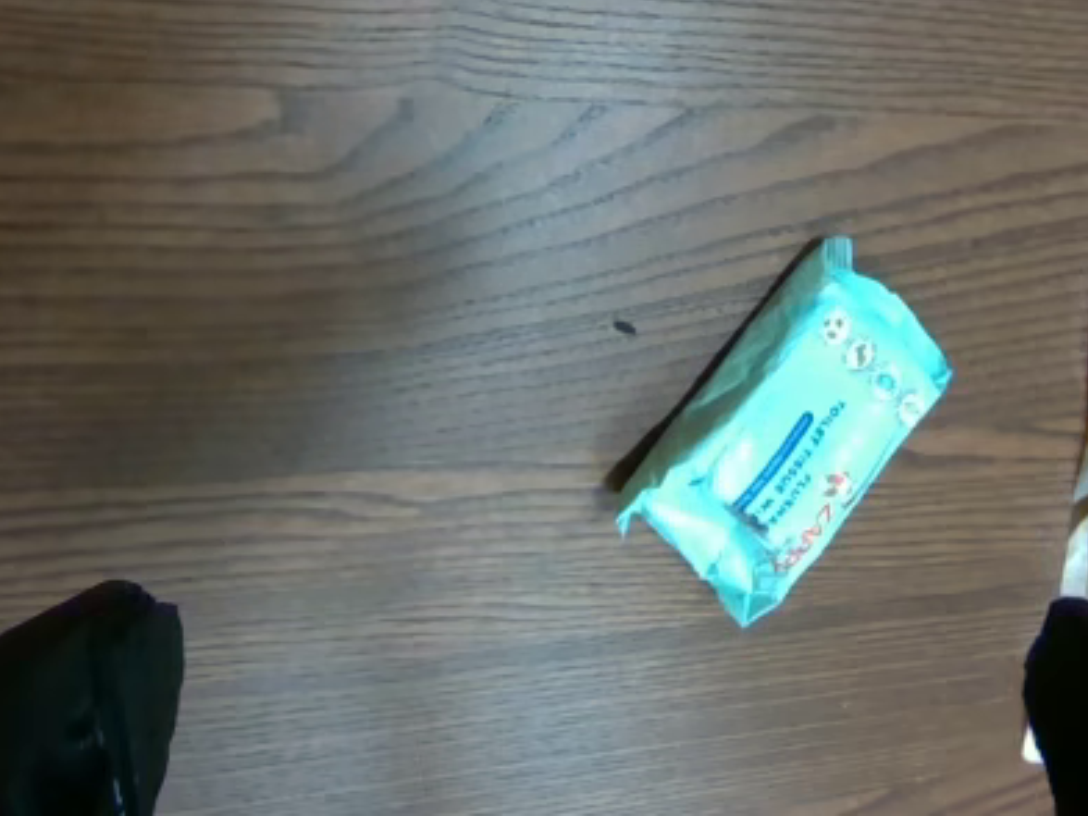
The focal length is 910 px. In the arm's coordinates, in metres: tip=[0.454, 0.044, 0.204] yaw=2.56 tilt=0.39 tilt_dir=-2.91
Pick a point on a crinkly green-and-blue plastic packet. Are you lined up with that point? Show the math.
Crinkly green-and-blue plastic packet: at (778, 442)
Where the gripper would land: (416, 308)
Gap right in the image ≈ 0.119 m
Gap up in the image ≈ -0.046 m
Image right, in the arm's axes = (cos(yaw), sin(yaw)) = (cos(2.56), sin(2.56)) = (-0.836, 0.549)
Image up, in the arm's axes = (-sin(yaw), cos(yaw)) = (-0.549, -0.836)
Move = gap right × image right + gap up × image up = 0.119 × (-0.836, 0.549) + (-0.046) × (-0.549, -0.836) = (-0.074, 0.104) m
New position = tip + move = (0.454, 0.044) + (-0.074, 0.104) = (0.380, 0.148) m
Length of the move = √((-0.074)² + 0.104²) = 0.128 m
Lined up (within 0.02 m)? 0.128 ≥ 0.02, so no
